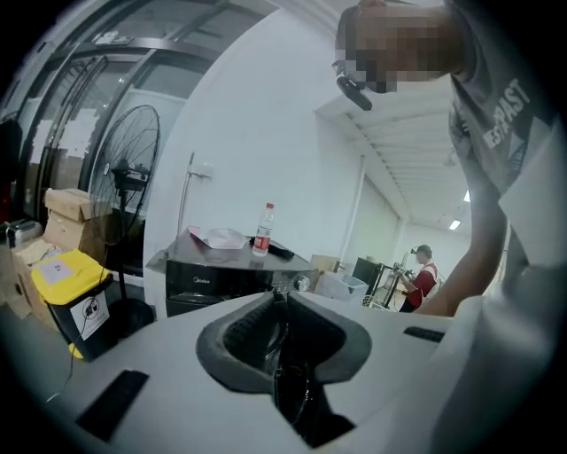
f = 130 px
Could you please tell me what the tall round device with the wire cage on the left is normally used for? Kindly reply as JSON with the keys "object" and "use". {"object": "standing fan", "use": "blowing air to cool people or a room"}
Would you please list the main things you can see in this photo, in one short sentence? I can see a black gripper, a bottle, a black appliance, a standing fan, cardboard boxes, a black bin with a yellow lid, and two people.
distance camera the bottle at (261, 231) Roughly 0.544 m from the viewpoint.
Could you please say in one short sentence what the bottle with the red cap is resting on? The bottle with the red cap is on top of the black appliance.
